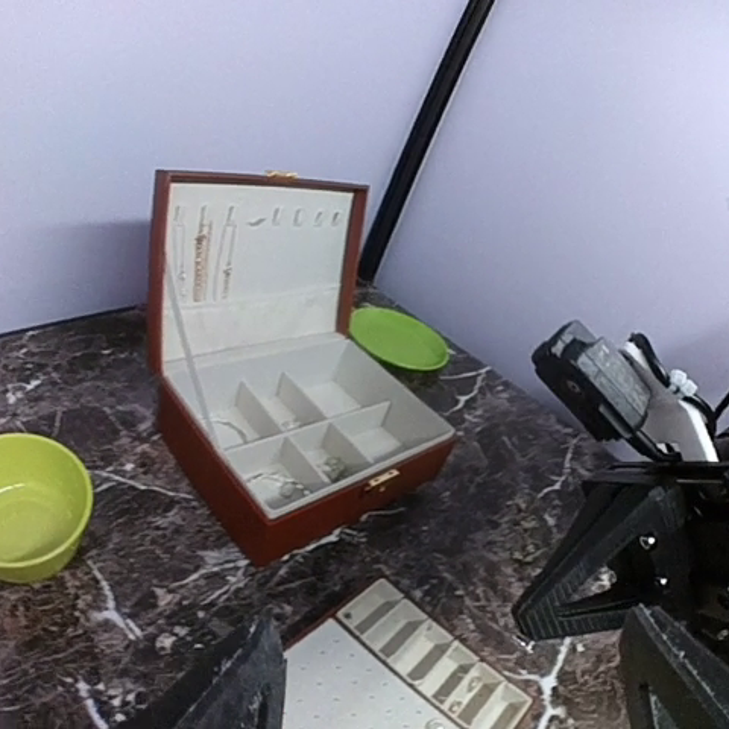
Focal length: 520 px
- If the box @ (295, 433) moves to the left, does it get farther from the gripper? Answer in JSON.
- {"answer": true}
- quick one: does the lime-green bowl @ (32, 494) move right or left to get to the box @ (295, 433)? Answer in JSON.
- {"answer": "right"}
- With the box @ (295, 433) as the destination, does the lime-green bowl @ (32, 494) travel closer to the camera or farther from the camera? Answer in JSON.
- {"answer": "farther"}
